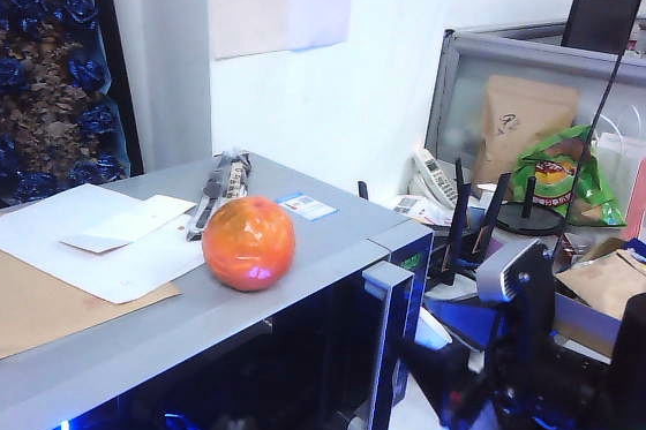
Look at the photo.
object width the small round bright orange ... 78 mm
depth to the small round bright orange ... 404 mm
